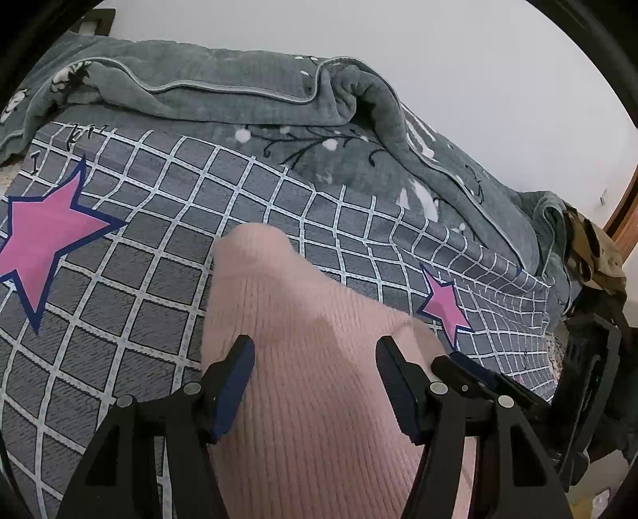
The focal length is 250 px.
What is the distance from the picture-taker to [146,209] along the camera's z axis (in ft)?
0.594

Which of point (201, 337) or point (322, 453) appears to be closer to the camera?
point (322, 453)

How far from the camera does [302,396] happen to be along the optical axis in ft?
0.359

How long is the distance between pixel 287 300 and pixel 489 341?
0.323 metres

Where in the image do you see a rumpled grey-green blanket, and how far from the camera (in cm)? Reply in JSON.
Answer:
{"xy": [247, 92], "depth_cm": 23.0}

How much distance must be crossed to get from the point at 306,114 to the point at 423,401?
0.318 meters

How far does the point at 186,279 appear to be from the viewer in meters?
0.167

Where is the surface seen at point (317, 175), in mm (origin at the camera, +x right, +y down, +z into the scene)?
(3, -126, 287)

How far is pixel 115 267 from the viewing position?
0.454 feet

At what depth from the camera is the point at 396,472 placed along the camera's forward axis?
3.41 inches

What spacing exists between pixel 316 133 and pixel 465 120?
59.6cm

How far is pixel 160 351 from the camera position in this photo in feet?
0.413

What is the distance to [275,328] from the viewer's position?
13.3 centimetres

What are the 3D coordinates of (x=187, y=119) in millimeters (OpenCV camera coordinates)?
(-151, -186, 217)

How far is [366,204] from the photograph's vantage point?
0.304m

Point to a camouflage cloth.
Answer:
[594,256]

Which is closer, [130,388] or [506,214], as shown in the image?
[130,388]

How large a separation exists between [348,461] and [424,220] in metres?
0.314

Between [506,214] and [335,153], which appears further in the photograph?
[506,214]

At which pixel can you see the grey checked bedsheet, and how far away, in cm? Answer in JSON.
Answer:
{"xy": [132, 260], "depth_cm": 15.0}

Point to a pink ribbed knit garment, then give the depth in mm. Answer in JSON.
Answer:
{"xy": [303, 359], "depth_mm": 125}
